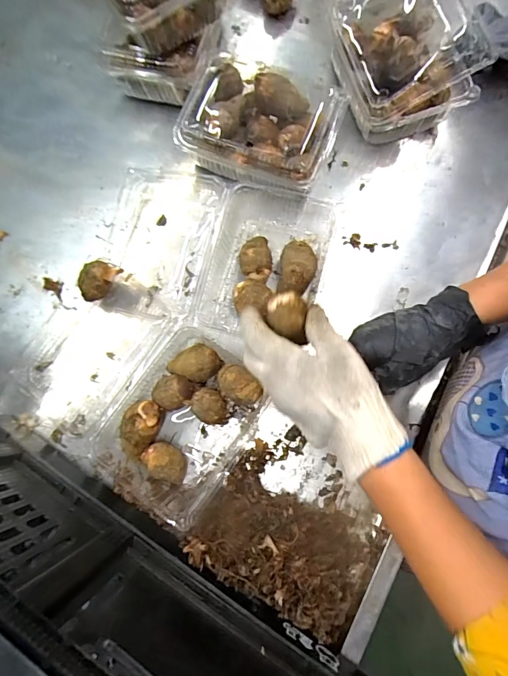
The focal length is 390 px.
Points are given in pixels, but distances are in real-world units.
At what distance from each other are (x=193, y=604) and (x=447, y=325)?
12.76 inches

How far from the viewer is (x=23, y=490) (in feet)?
1.116

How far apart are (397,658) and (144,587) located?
1116 millimetres

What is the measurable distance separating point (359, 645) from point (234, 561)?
0.145 metres

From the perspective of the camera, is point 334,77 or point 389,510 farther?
point 334,77

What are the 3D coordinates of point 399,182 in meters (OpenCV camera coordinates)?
(0.185, -0.198, 0.491)

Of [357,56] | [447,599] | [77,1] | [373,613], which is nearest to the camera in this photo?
[447,599]

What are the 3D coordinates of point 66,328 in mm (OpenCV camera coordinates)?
(-224, -11, 461)

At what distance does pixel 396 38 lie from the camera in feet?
1.438

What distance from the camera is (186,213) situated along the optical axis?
0.479 metres

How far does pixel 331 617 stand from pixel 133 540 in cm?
20.3

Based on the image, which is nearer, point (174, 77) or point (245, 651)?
point (245, 651)

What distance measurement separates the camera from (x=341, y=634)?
388 mm

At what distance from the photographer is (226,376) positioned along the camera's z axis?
1.351ft

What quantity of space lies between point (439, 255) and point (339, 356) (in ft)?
0.854

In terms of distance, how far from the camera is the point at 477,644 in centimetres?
23.4

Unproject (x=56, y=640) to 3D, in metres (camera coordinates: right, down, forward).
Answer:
(-0.104, 0.160, 0.204)

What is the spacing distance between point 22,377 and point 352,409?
1.166 ft

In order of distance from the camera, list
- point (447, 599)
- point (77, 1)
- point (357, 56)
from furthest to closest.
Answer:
point (77, 1), point (357, 56), point (447, 599)

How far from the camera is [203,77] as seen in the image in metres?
0.451

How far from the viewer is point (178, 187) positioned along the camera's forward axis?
1.570ft

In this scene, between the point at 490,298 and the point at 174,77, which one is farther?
the point at 174,77

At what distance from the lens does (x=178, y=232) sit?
47.5cm
